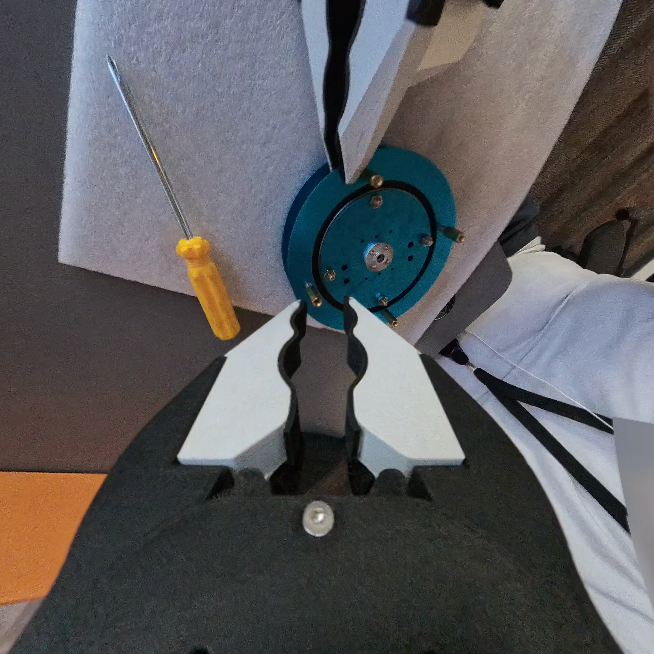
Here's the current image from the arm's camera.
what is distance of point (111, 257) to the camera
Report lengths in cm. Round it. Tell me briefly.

It's roughly 15 cm from the lens.

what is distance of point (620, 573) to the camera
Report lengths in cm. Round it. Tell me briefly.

It's roughly 26 cm from the lens.

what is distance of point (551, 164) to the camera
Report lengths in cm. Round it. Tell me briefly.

It's roughly 108 cm from the lens.

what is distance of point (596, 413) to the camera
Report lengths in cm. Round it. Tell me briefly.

It's roughly 29 cm from the lens.

